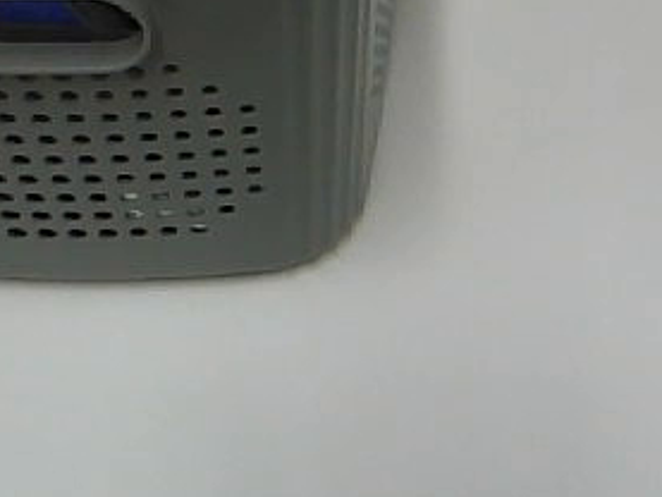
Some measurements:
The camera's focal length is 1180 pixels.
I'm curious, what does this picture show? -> It shows the corner of a grey object with rows of small holes and part of a rounded slot, against a plain white surface.
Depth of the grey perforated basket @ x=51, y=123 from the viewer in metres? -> 0.353
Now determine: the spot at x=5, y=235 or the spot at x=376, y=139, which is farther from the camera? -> spot at x=376, y=139
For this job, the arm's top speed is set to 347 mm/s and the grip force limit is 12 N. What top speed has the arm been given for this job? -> 347 mm/s
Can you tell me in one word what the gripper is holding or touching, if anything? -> Nothing
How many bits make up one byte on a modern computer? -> Eight bits
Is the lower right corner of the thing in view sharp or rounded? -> It is rounded.
